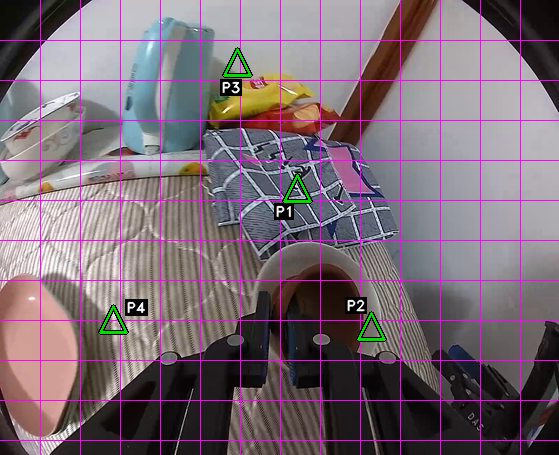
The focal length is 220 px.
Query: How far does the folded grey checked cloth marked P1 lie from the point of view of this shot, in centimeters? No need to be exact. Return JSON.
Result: {"result_cm": 27}
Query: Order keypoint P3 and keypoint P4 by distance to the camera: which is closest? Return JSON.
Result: {"result": "keypoint P4"}
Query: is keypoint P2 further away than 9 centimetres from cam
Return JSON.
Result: {"result": true}
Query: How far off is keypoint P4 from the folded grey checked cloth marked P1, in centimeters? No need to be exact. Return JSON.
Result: {"result_cm": 26}
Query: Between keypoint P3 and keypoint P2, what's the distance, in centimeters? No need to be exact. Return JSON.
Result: {"result_cm": 48}
